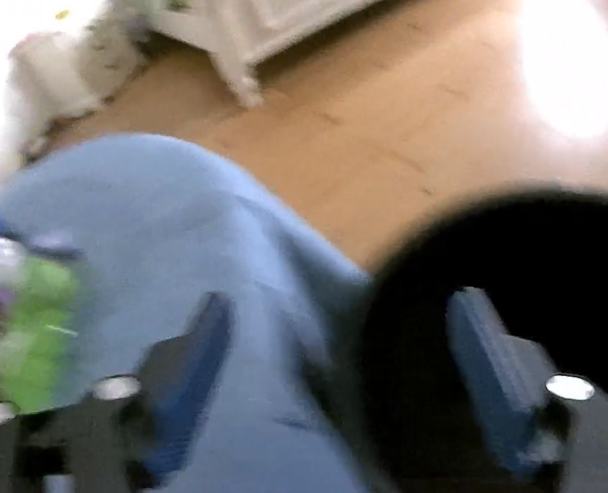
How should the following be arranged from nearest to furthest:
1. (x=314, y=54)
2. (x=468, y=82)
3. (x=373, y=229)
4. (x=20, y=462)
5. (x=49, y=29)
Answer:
(x=20, y=462) < (x=373, y=229) < (x=468, y=82) < (x=314, y=54) < (x=49, y=29)

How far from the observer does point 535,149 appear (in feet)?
3.190

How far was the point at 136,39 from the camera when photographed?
8.697 ft

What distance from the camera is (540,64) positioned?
1.184 metres

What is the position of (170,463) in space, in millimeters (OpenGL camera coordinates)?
(-27, -45, -79)

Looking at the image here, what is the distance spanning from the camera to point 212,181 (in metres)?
0.287

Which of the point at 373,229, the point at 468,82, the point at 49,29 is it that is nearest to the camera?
the point at 373,229

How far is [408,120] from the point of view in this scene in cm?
123.2

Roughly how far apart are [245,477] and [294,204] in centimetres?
103.1

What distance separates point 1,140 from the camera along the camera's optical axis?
85.58 inches

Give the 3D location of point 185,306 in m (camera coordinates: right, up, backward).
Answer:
(-0.062, -0.032, -0.225)

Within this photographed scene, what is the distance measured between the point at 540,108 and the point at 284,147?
78.7 centimetres

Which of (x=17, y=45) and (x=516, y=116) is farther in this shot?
(x=17, y=45)

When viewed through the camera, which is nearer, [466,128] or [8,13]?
[466,128]

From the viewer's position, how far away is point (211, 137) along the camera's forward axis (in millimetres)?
1599

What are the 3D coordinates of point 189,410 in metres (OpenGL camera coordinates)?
(-0.025, -0.036, -0.090)

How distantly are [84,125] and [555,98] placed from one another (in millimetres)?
2457

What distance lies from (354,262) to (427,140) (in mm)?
429

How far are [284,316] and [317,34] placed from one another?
6.581 feet

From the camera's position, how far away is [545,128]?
1.006 meters

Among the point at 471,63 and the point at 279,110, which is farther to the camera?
the point at 279,110

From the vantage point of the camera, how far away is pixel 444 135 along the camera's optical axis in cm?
113.1

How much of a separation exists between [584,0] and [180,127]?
1.839 metres
